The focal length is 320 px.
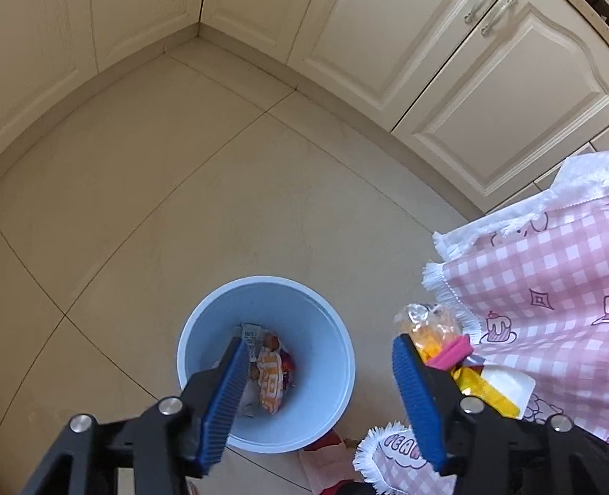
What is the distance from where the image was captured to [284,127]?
3.033ft

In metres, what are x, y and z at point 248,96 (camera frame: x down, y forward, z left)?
(-0.481, 0.935, 0.181)

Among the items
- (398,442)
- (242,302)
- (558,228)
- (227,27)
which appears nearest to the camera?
(558,228)

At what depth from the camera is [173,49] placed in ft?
3.070

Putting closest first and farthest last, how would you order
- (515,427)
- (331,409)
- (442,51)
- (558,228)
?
(515,427)
(558,228)
(331,409)
(442,51)

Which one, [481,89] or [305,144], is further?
[305,144]

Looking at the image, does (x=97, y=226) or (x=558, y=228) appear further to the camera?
(x=97, y=226)

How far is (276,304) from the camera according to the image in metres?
0.524

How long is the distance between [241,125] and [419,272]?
665 millimetres

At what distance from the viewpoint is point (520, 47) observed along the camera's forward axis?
50.7 cm

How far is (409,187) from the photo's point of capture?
3.210 feet

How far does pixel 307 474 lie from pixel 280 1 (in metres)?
1.234

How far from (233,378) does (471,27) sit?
832mm

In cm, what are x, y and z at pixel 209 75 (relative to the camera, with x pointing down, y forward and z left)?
(-57.8, 93.0, 32.3)

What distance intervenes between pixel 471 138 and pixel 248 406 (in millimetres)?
880

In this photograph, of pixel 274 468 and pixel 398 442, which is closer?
pixel 398 442

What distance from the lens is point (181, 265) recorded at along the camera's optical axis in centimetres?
67.7

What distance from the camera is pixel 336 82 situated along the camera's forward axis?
0.897 m

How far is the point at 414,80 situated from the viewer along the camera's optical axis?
2.472ft

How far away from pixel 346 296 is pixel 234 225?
0.319m

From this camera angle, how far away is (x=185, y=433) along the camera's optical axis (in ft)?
0.222

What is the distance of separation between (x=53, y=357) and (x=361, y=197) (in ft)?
2.940

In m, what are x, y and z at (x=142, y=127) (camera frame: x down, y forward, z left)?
(-0.342, 0.781, 0.460)
